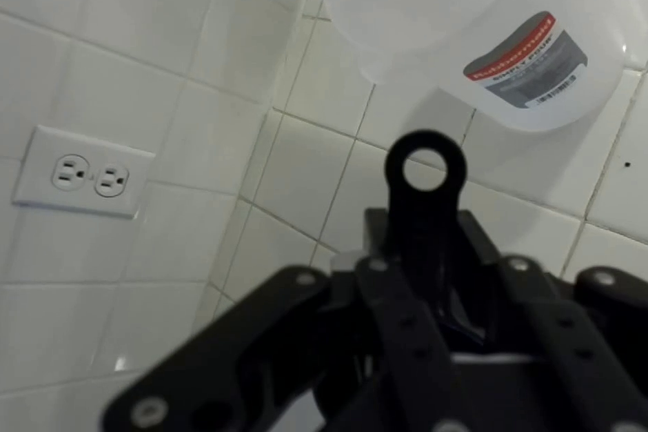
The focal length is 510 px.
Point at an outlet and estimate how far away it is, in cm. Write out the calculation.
Pixel: (85, 174)
Edge pixels: (23, 162), (142, 192)
Span in the image = sqrt((142 - 23)^2 + (192 - 162)^2) = 123 px
True span: about 11.1 cm
Depth = focal length * true span / span in the image = 510 * 11.1 / 123 = 46.0 cm
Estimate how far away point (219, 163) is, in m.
0.577
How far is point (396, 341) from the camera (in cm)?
9.1
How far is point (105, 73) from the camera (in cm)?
45.1
